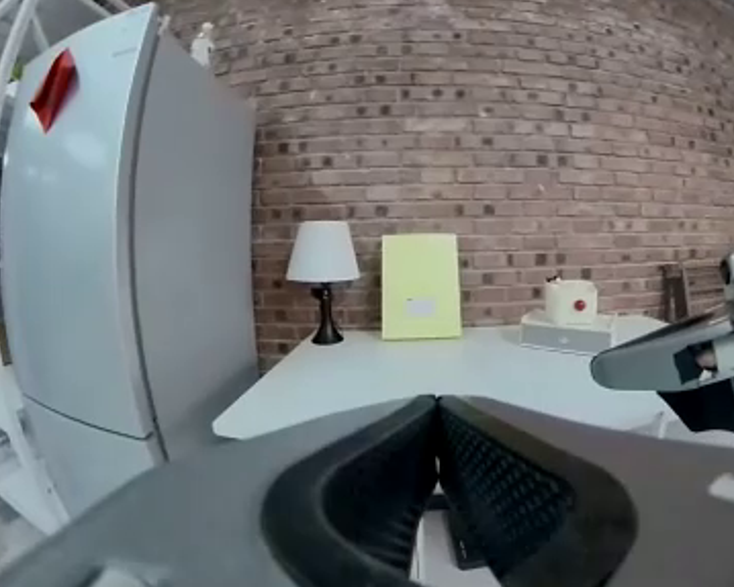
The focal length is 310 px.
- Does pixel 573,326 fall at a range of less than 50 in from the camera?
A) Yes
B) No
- A
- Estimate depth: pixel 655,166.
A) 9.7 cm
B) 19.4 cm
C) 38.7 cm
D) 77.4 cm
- D
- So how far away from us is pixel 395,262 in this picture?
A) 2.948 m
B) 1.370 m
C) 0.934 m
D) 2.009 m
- C
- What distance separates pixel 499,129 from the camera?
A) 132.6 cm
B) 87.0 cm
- B
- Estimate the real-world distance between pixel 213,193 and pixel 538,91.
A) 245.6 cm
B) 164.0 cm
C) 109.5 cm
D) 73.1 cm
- C
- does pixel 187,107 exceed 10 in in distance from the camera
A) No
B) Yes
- B
